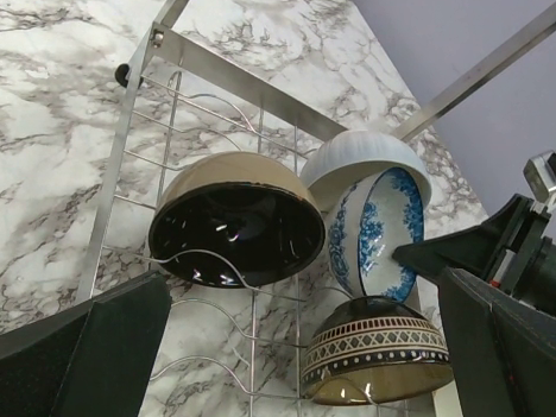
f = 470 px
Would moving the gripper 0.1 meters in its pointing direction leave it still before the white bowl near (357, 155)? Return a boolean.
true

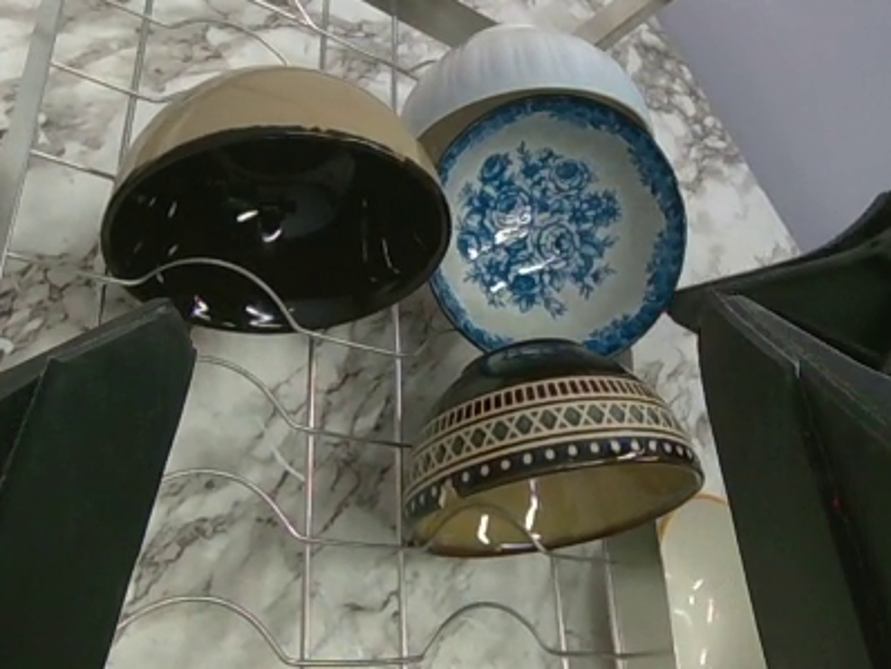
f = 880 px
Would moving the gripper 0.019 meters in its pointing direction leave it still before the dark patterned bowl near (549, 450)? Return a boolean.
true

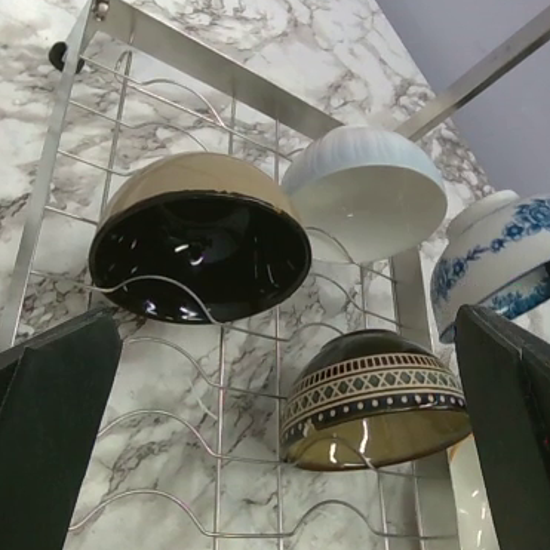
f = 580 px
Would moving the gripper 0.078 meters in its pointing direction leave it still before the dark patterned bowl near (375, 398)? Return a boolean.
false

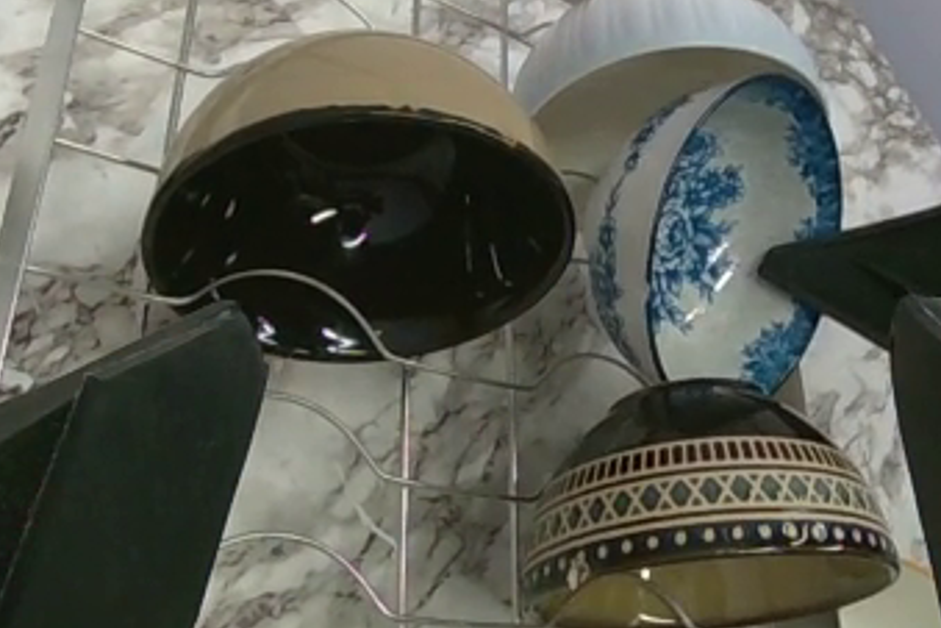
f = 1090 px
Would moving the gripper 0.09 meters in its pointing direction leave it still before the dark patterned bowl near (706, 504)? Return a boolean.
false

